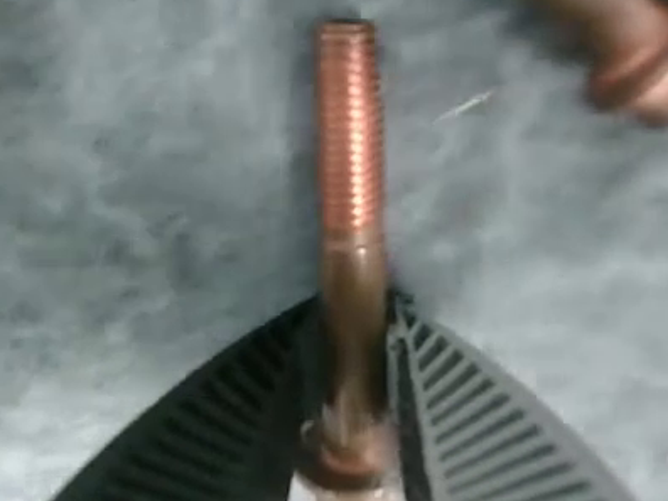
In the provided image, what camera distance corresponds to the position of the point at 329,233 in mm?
106

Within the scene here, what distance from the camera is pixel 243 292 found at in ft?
0.373

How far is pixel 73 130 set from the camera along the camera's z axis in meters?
0.103

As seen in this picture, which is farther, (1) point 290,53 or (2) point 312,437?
(2) point 312,437

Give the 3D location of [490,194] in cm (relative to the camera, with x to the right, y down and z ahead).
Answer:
(2.1, -0.8, 10.2)

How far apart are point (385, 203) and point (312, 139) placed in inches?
0.54

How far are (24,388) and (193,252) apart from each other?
40 millimetres

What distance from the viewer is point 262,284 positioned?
11.3 cm

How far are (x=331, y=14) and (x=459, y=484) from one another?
0.057 metres

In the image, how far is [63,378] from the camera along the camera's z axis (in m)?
0.125

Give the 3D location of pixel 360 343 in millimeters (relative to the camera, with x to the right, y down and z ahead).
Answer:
(4, 13, 111)

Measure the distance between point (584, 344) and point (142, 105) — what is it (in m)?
0.072

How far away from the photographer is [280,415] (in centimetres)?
10.6

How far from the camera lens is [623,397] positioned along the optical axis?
4.62 inches

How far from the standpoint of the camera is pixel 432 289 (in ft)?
0.362

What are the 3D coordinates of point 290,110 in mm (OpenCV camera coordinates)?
(-6, -18, 99)

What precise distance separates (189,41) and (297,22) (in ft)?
0.046

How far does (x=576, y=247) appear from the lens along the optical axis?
0.105 m

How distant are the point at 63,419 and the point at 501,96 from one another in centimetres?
8.8

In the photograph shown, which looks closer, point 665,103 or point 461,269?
point 665,103

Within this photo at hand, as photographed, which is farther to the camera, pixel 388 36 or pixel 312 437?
pixel 312 437
